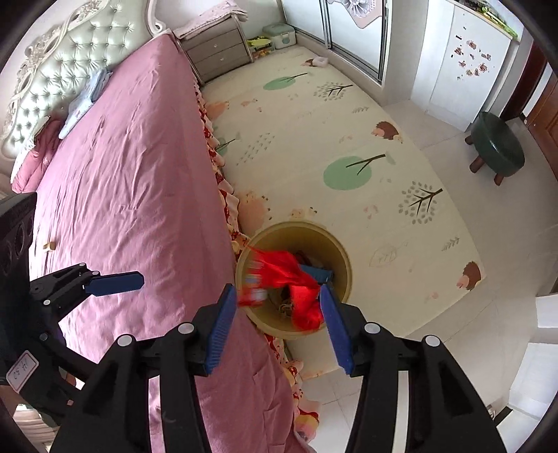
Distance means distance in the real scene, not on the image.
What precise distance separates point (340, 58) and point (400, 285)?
1286 mm

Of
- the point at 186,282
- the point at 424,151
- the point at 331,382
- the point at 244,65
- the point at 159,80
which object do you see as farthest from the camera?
the point at 244,65

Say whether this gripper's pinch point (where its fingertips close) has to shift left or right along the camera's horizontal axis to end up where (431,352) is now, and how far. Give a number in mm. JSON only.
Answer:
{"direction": "right", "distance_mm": 58}

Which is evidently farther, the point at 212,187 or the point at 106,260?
the point at 212,187

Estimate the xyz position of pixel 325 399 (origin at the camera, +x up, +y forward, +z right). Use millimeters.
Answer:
(-628, 619, 182)

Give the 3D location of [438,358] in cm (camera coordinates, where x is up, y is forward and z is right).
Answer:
(-4.7, 5.3, 6.1)

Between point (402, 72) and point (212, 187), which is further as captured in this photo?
point (402, 72)

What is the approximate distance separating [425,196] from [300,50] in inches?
54.87

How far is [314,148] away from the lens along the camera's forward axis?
0.892 m

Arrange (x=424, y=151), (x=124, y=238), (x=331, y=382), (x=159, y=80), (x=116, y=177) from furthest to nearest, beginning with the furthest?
(x=424, y=151), (x=331, y=382), (x=159, y=80), (x=116, y=177), (x=124, y=238)

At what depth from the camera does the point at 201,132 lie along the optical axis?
66.6cm

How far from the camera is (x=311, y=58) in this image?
3.664 feet

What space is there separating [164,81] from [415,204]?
1059 millimetres

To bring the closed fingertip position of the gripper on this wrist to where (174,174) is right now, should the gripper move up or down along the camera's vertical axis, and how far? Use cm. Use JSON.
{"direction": "up", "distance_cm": 16.2}

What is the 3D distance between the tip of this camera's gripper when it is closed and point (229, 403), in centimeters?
25.1

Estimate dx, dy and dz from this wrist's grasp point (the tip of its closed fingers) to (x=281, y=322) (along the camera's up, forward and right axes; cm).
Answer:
(-20.5, 42.4, 0.8)

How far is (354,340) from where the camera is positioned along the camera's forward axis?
0.074 m

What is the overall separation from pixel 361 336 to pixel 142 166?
1.602 ft

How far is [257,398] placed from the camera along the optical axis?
0.293 meters

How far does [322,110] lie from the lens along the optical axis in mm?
950

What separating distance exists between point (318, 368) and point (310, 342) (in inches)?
4.41

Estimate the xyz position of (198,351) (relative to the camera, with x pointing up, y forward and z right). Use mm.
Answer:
(-45, 69, -30)

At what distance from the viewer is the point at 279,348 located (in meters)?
0.553

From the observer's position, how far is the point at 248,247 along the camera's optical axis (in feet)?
1.763

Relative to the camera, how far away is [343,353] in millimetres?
75

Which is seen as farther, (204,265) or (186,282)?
(204,265)

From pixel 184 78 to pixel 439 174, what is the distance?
1252mm
